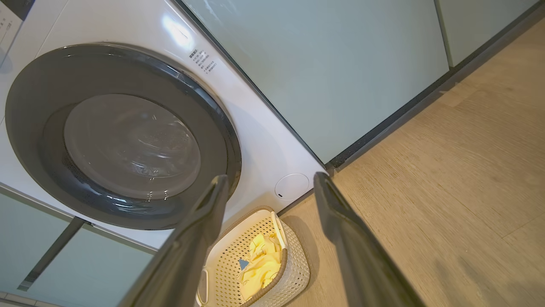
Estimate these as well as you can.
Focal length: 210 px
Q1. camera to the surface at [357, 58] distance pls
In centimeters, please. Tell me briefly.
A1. From where the picture was taken, the surface at [357, 58] is about 47.2 cm away.

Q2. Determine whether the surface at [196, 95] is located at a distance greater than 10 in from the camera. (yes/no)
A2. Yes.

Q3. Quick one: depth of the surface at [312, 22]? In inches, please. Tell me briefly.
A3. The surface at [312, 22] appears at a camera distance of 16.3 in.

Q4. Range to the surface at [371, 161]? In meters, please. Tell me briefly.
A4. Relative to the camera, the surface at [371, 161] sits at a depth of 0.639 m.

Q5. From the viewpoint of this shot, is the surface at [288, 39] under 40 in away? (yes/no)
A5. Yes.

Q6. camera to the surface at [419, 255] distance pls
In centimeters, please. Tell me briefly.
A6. Relative to the camera, the surface at [419, 255] sits at a depth of 42.7 cm.

